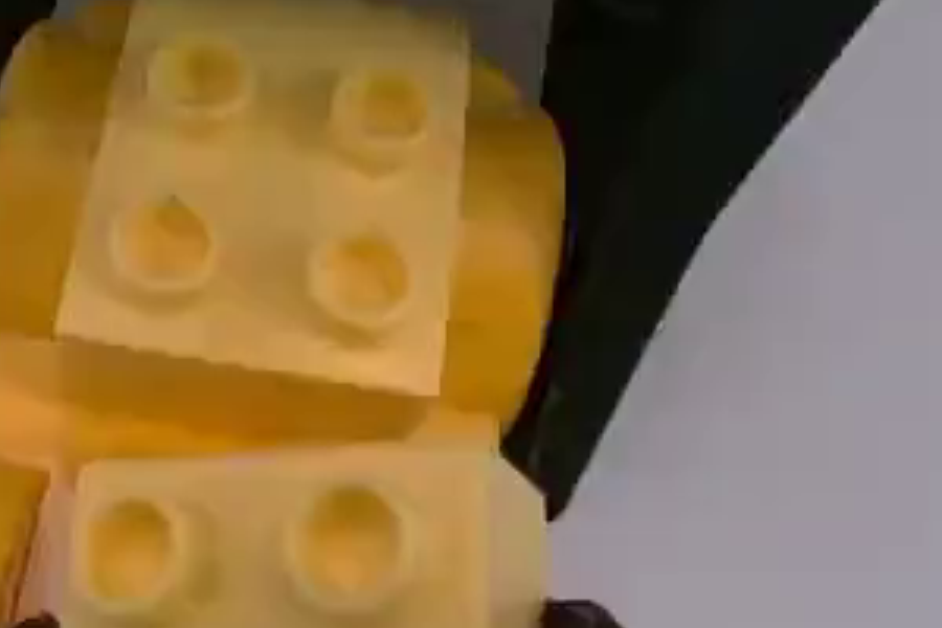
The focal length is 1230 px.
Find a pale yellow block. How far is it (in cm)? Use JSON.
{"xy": [281, 158], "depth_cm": 10.8}
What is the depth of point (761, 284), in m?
0.155
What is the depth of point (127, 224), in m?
0.104
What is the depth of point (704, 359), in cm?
15.0
